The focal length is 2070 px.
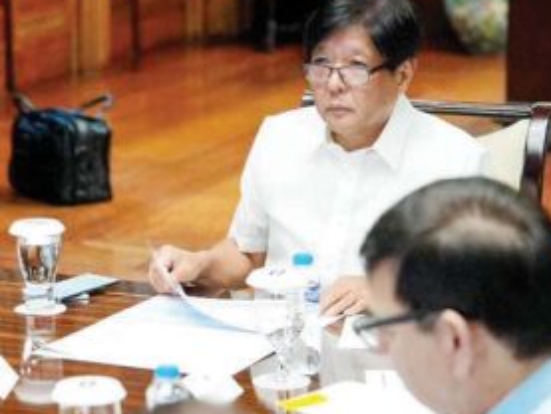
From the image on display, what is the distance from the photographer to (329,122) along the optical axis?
13.2ft

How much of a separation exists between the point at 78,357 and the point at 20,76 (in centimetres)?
656

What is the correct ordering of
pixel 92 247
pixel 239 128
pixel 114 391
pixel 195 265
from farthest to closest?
pixel 239 128
pixel 92 247
pixel 195 265
pixel 114 391

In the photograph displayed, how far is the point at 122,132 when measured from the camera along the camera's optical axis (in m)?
8.76

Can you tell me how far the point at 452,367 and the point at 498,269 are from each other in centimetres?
11

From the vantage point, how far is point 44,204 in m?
7.46

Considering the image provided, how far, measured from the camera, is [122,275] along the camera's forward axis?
20.8 ft

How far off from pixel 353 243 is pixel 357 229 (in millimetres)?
29

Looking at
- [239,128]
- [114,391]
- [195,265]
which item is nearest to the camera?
[114,391]

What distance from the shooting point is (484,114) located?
4234mm

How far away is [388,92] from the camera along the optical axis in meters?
4.01

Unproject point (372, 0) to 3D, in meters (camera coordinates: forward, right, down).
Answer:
(4.04, 0.19, -0.40)

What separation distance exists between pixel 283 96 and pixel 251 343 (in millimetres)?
6444

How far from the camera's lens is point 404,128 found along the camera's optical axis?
13.3ft

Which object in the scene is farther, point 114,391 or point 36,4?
point 36,4

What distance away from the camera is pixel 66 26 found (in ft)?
32.8

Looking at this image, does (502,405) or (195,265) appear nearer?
(502,405)

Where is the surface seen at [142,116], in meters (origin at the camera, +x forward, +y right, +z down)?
(9.13, -0.59, -0.40)

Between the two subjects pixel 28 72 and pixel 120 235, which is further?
pixel 28 72

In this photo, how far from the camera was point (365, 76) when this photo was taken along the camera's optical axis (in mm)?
3985

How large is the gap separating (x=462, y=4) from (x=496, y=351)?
870 centimetres

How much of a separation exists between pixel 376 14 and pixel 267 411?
4.26 feet

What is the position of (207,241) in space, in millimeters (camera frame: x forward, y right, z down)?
(6804, -222, 114)
